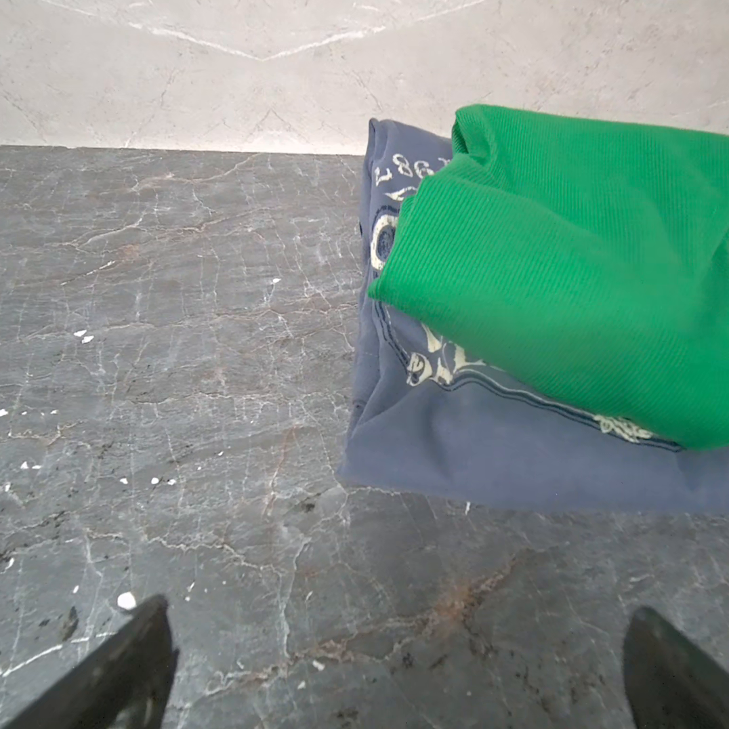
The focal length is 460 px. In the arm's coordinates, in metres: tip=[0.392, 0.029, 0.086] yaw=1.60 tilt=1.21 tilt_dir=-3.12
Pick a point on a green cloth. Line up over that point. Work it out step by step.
Green cloth: pixel (561, 262)
Going straight down, the gripper lands at: (396, 695)
Offset right in the picture ~ 0.061 m
Offset up in the picture ~ 0.114 m
Picture right, in the arm's axes = (cos(yaw), sin(yaw)) = (cos(1.60), sin(1.60)) = (-0.029, 1.000)
Picture up, in the arm's axes = (-sin(yaw), cos(yaw)) = (-1.000, -0.029)
Move = offset right * picture right + offset up * picture up = 0.061 * (-0.029, 1.000) + 0.114 * (-1.000, -0.029) = (-0.116, 0.058) m
Goal = tip + move = (0.392, 0.029) + (-0.116, 0.058) = (0.276, 0.087) m
Distance to move = sqrt((-0.116)**2 + 0.058**2) = 0.130 m
Lined up before the move (within 0.02 m)? 0.130 >= 0.02, so no
